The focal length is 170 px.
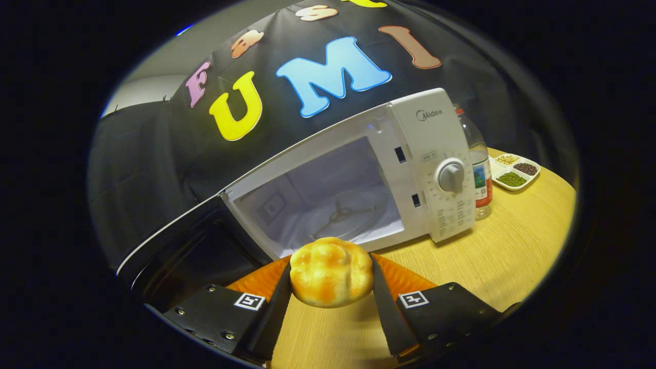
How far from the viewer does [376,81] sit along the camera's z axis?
1.391ft

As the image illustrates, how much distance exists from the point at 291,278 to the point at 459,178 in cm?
20.8

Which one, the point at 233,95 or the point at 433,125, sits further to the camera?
the point at 233,95

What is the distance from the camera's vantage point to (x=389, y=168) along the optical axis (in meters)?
0.193

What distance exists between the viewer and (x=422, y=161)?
0.527ft

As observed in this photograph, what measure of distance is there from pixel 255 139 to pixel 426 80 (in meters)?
0.692

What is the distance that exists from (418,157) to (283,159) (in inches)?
6.10

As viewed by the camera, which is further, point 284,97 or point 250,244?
point 284,97

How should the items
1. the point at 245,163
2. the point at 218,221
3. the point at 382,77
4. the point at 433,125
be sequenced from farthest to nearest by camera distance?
the point at 245,163 > the point at 382,77 > the point at 218,221 > the point at 433,125

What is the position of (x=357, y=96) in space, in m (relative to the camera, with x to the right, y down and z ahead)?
(0.084, -0.359, 0.466)

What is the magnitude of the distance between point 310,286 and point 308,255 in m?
0.028

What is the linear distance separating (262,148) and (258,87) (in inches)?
12.14

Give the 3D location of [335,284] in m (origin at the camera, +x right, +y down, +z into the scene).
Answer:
(0.002, 0.073, 0.099)

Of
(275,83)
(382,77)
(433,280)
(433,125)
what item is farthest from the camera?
(275,83)

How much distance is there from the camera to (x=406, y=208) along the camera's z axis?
21.6 centimetres

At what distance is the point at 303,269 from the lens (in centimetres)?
11.0

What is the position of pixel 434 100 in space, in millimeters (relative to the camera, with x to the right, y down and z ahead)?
(104, -106, 123)

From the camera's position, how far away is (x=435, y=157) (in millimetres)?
155

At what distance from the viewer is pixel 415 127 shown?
14.3 centimetres

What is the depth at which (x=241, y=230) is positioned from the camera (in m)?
0.272

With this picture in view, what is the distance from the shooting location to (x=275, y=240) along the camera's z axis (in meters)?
0.314

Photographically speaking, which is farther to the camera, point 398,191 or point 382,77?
point 382,77

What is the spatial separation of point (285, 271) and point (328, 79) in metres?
0.614
